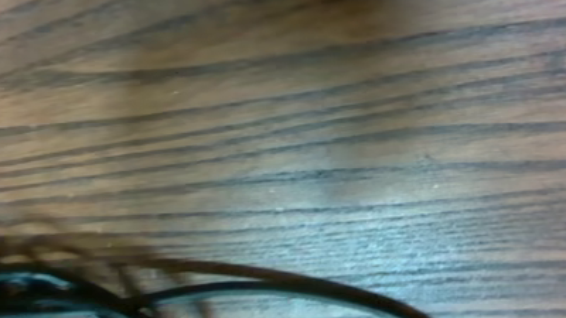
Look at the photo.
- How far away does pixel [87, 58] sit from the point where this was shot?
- Approx. 11.2 cm
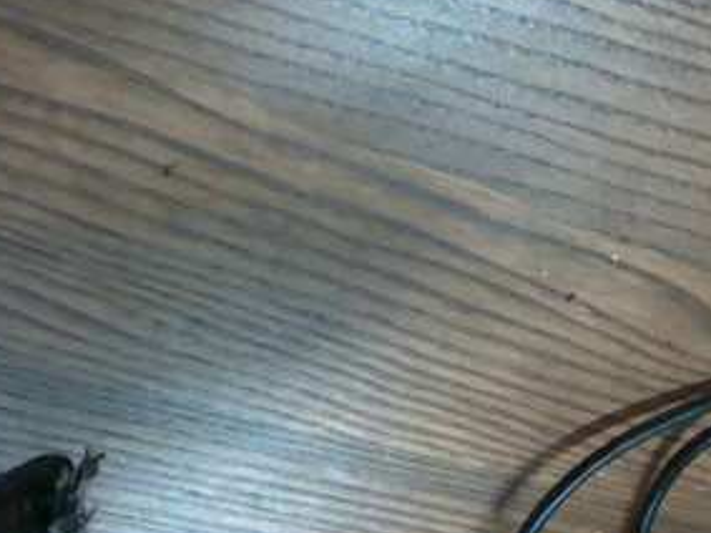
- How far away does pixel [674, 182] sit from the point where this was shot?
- Approx. 20.1 cm
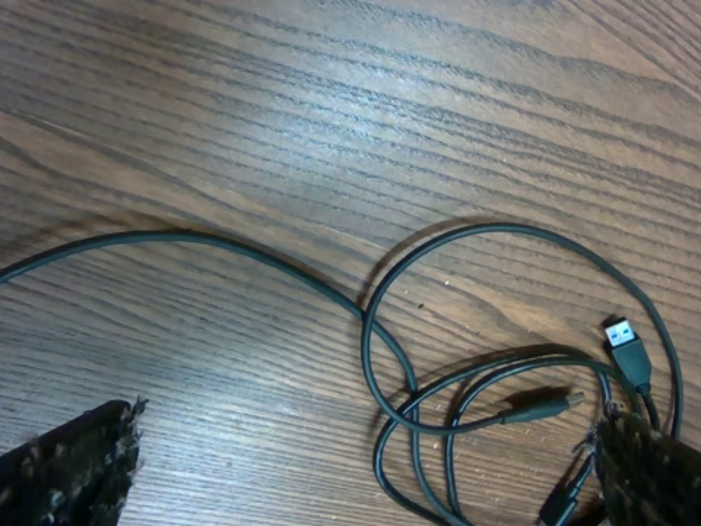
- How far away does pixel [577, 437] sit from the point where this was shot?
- Approx. 26.0 cm
